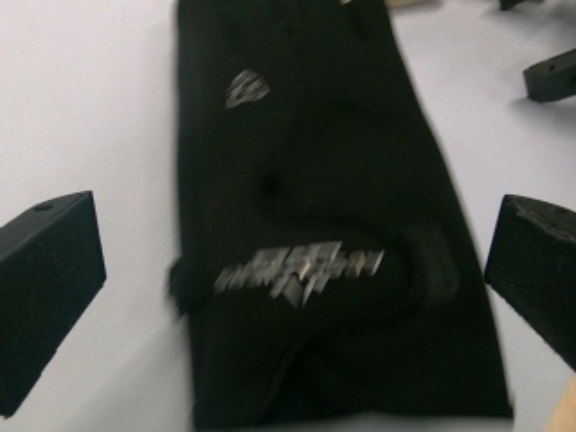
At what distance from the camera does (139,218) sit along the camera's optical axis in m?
0.156

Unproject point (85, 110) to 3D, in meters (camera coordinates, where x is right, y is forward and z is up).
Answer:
(-0.094, 0.176, 0.049)

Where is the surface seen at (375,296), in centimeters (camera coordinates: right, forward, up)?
(2.5, 11.2, -2.3)

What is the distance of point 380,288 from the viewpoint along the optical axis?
113 mm

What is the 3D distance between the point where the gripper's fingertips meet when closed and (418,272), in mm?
37

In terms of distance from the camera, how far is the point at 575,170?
19.5 cm

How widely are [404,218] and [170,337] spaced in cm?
9.0

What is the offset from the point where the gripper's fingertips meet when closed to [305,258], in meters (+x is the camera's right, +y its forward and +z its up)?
(0.000, 0.006, -0.011)

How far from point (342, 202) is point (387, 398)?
0.059 m

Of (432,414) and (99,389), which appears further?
(99,389)

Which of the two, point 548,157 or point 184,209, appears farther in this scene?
point 548,157

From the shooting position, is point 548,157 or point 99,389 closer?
point 99,389

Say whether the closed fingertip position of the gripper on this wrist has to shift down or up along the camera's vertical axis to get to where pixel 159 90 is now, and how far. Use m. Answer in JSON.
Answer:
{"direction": "up", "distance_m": 0.063}

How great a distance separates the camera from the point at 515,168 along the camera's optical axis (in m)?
0.190

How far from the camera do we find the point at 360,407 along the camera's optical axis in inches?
4.08

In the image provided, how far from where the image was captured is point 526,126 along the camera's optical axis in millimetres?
203

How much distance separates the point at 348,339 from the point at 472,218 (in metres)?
0.099

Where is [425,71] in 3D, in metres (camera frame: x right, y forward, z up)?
(0.074, 0.212, 0.078)

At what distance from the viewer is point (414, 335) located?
0.111m

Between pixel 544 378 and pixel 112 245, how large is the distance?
17.1 cm

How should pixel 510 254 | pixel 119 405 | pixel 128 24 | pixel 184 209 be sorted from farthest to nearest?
1. pixel 128 24
2. pixel 184 209
3. pixel 119 405
4. pixel 510 254

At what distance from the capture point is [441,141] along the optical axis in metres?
0.193

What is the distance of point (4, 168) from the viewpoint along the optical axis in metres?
0.158

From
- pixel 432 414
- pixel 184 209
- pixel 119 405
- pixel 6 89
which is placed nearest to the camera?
pixel 432 414

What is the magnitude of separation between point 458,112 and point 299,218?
4.87 inches

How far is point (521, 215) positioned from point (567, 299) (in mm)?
17

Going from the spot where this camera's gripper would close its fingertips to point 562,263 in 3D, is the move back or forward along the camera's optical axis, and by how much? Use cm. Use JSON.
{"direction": "back", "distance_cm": 4.3}
